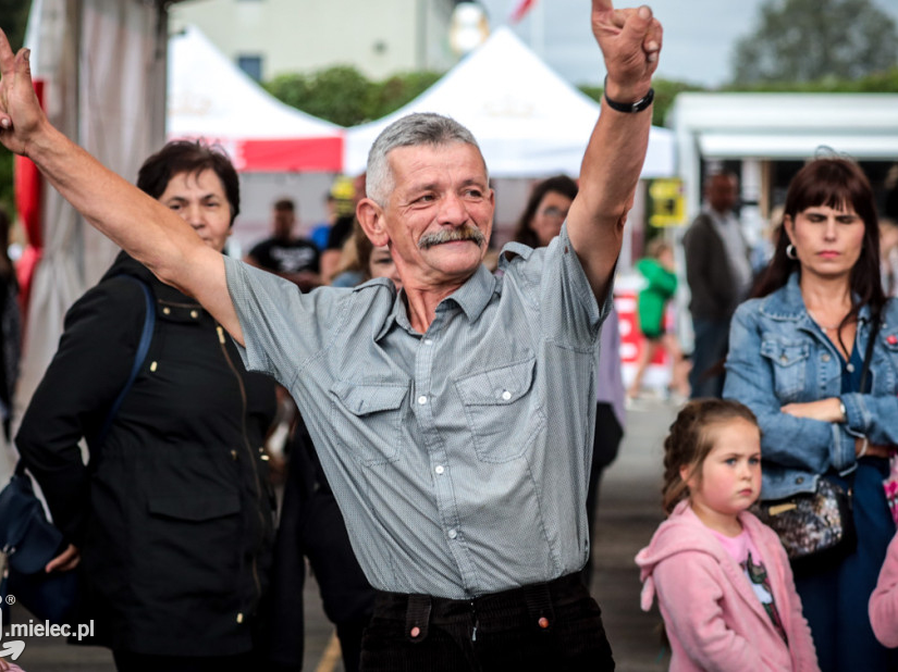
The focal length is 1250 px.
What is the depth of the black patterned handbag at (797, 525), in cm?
366.8
